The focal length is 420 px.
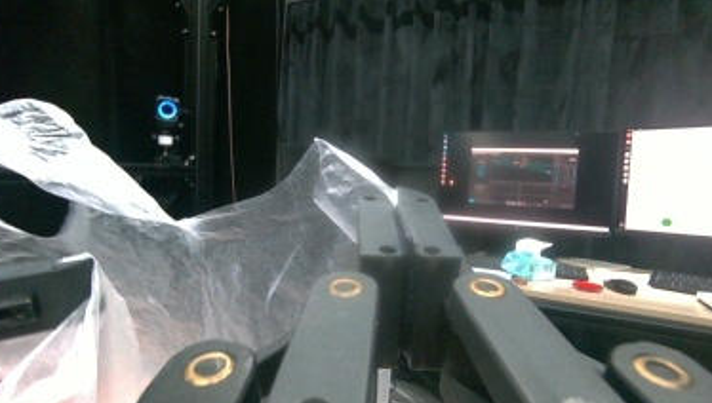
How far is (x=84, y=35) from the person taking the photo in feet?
4.09

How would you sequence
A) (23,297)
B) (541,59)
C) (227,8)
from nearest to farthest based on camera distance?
1. (23,297)
2. (227,8)
3. (541,59)

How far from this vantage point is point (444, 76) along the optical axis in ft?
6.19

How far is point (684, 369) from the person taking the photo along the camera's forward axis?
5.3 centimetres

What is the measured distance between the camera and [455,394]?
0.07 meters

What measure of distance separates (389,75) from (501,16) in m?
0.55

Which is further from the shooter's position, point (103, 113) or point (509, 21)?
point (509, 21)

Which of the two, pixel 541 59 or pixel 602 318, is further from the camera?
pixel 541 59

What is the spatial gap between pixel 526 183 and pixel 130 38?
1.41 meters

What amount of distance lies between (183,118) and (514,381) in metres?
1.48

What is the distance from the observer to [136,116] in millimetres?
1347

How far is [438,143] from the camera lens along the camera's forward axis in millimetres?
1922

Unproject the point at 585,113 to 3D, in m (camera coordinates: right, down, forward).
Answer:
(0.893, -0.344, 1.604)

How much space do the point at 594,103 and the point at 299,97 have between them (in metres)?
1.41

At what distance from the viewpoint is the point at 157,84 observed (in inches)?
55.23

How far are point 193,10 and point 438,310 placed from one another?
1.58 metres

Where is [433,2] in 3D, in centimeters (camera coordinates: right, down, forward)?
(35.1, -90.6, 189.6)

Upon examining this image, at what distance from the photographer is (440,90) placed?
1896mm

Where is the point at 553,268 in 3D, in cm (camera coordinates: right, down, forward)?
(59.7, 20.5, 124.2)

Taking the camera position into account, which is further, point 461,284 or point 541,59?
point 541,59

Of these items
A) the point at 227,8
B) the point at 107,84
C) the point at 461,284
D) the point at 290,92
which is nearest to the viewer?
the point at 461,284

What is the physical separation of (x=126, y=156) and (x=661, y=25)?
189.3 centimetres

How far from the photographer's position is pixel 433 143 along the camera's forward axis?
1938 millimetres
